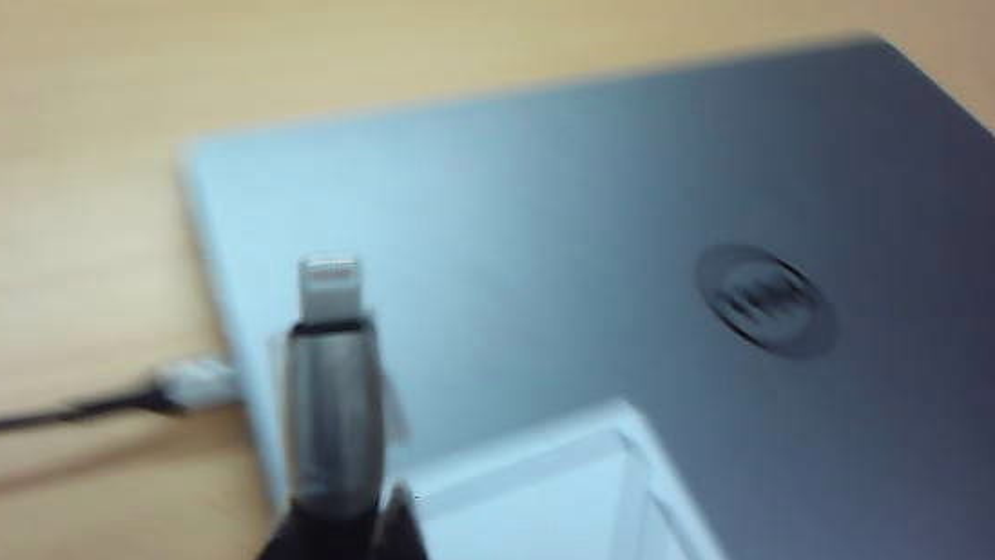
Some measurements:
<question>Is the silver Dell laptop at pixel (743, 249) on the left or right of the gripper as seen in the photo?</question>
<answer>right</answer>
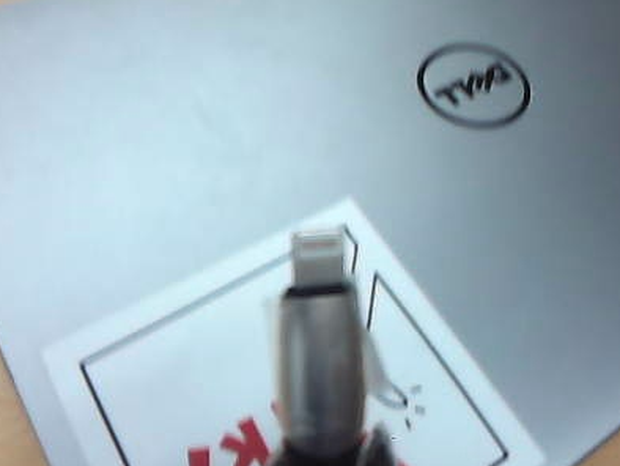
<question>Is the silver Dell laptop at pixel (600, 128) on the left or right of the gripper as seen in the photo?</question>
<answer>right</answer>
